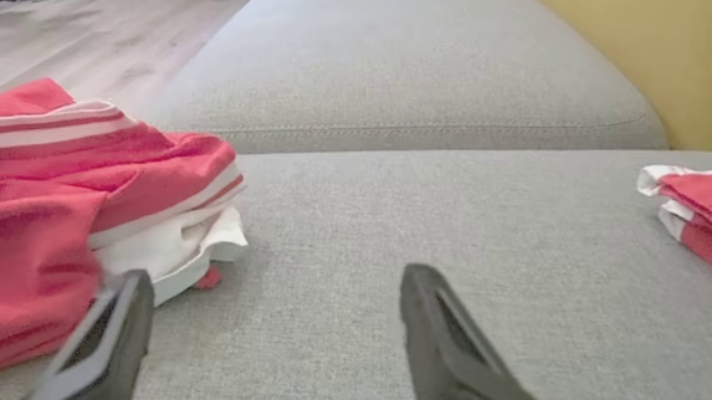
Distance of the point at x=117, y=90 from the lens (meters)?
1.887 m or so.
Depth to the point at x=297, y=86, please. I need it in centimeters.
The point at x=297, y=86 sits about 66.1 cm away.
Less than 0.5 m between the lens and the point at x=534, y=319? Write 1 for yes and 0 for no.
1
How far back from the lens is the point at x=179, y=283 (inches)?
Maybe 10.3 in.
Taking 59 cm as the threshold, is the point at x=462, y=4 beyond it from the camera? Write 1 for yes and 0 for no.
1
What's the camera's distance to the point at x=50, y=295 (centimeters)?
Looks like 22.7 cm.
